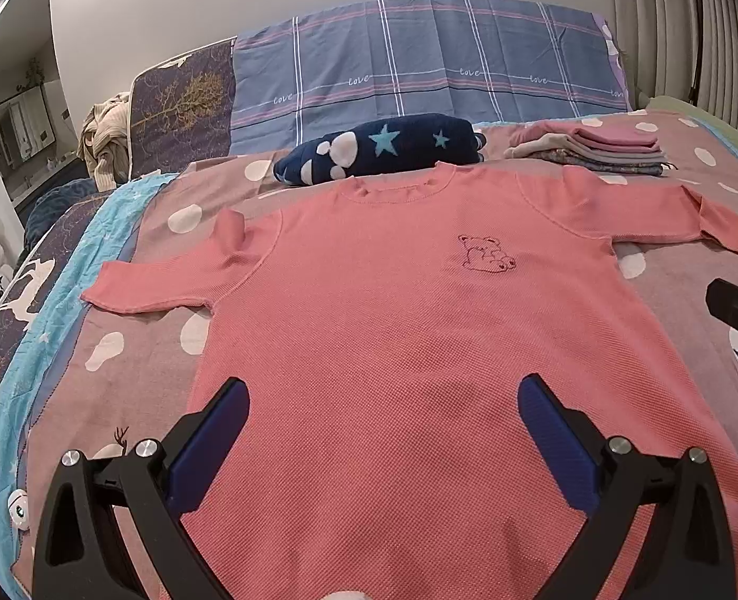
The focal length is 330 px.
From the lens, the surface at [416, 328] is about 23 cm away.
The estimated distance from the surface at [173, 306] to the surface at [610, 168] is 62 cm.
The Euclidean distance from the surface at [417, 532] to the surface at [405, 350] measures 12 cm.
The camera is separated from the surface at [173, 306] by 33 cm.
Between the surface at [405, 350] and the surface at [610, 168], the lens is nearest to the surface at [405, 350].
Measured from the camera, the surface at [477, 122] is 82 cm away.
